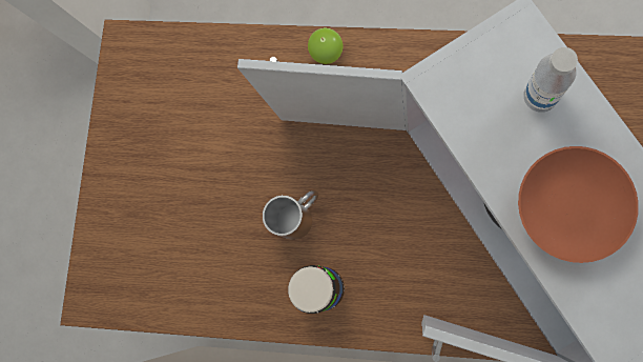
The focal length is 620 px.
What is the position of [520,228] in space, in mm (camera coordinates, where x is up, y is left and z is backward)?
(-64, -268, -811)

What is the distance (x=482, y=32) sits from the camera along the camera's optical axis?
863 mm

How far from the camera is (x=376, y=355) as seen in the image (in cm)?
188.3

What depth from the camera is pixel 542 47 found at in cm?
84.7

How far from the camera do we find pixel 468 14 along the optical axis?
2.01 metres

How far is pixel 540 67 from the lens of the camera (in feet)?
2.42

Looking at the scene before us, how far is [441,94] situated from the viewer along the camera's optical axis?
85.8 centimetres

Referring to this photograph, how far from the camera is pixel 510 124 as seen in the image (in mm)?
836

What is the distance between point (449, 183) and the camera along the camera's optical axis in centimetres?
111.5

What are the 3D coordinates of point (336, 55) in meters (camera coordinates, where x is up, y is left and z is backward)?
(0.237, -0.030, -1.164)

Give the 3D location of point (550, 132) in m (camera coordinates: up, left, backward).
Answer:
(0.067, -0.314, -0.826)

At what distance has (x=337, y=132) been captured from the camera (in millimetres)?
1181
